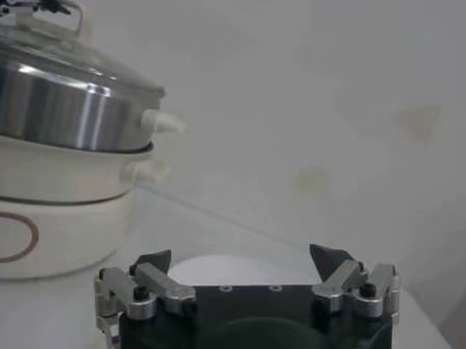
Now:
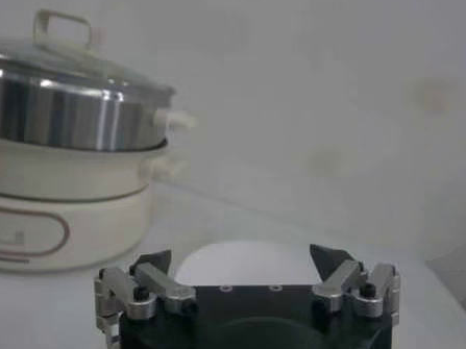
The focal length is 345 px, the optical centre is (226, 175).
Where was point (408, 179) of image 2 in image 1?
[392, 202]
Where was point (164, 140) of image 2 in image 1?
[149, 143]
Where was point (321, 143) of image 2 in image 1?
[308, 160]
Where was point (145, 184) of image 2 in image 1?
[125, 190]
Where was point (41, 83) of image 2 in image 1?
[19, 69]
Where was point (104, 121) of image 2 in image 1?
[87, 116]
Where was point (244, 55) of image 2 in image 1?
[236, 65]
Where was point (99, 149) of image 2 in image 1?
[79, 147]
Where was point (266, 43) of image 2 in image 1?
[259, 55]
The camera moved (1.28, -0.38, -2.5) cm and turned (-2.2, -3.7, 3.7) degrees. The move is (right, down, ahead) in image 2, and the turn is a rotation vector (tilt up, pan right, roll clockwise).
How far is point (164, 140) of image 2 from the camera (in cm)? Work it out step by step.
Match in image 1: (149, 143)
Lens distortion: small
Corrected for the turn = (149, 143) rotated by (2.2, 3.7, -3.7) degrees = (170, 134)
Disparity in x = 170 - 164 = 6 px, too small to triangulate
Depth by eye ≈ 46.6 cm
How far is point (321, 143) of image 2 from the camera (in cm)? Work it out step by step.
Match in image 1: (308, 160)
Lens distortion: small
Corrected for the turn = (308, 160) rotated by (2.2, 3.7, -3.7) degrees = (331, 140)
Disparity in x = 331 - 321 = 10 px
Pixels from centre = 331 - 226 = 105 px
Depth = (focal length * move right - pixels from centre * move ahead) / disparity = (345 * 1.28 - 105 * (-2.5)) / 10 = (441.6 - (-262.5)) / 10 = 704.1 / 10 = 70.4 cm
